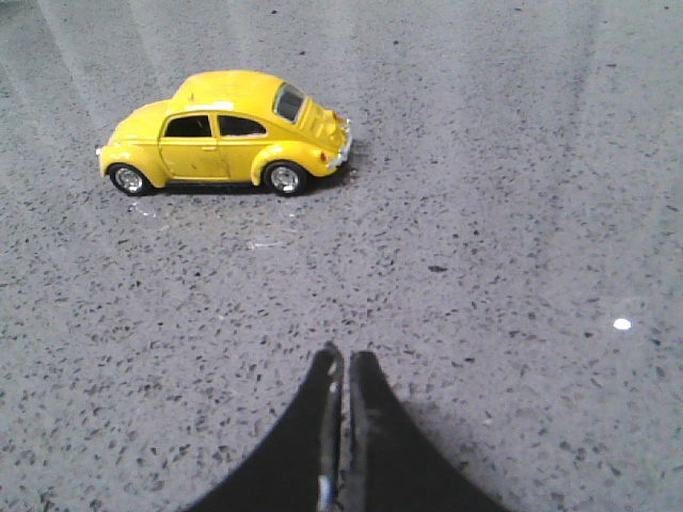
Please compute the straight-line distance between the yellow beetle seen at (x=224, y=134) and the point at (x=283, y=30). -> 19.2 cm
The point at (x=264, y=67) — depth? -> 32.6 cm
